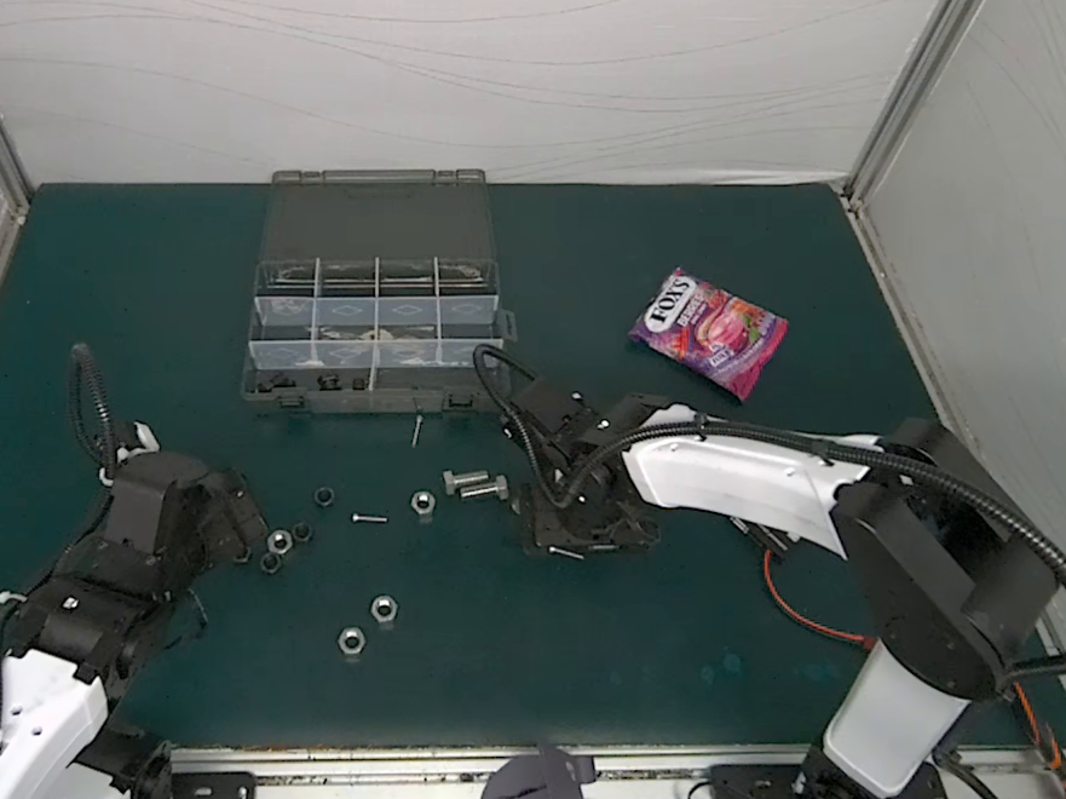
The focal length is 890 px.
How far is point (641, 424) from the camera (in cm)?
67.0
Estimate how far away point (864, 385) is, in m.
1.041
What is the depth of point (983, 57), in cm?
103.6
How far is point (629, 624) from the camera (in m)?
0.868
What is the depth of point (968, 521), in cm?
52.1
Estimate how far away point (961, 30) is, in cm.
105.7
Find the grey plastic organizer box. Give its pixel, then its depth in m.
(372, 291), 1.072 m
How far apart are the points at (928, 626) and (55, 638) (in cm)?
51.1
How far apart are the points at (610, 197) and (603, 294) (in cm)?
17.6
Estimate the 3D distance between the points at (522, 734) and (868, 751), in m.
0.293
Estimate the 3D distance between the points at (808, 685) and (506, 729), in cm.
28.9
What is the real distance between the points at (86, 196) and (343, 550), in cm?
62.0
